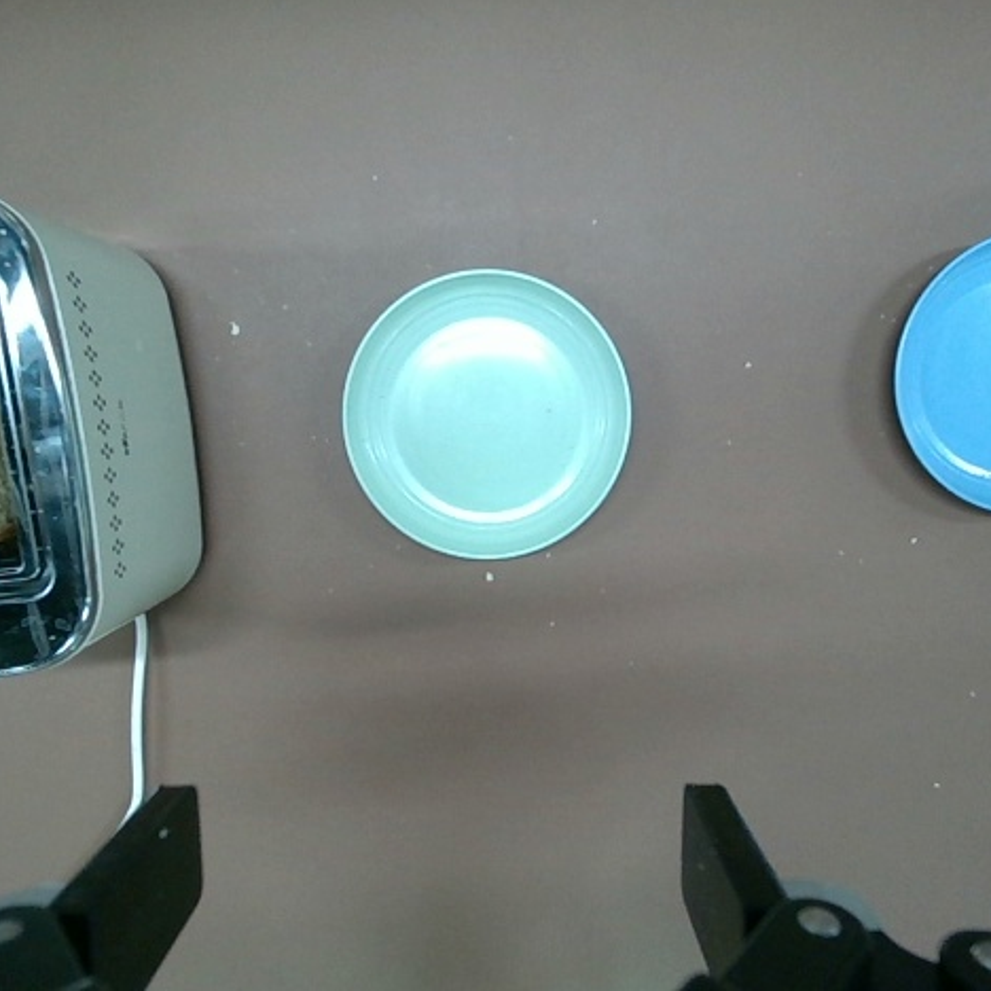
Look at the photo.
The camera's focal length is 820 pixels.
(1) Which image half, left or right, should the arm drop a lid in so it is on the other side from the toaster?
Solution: right
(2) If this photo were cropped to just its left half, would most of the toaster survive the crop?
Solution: yes
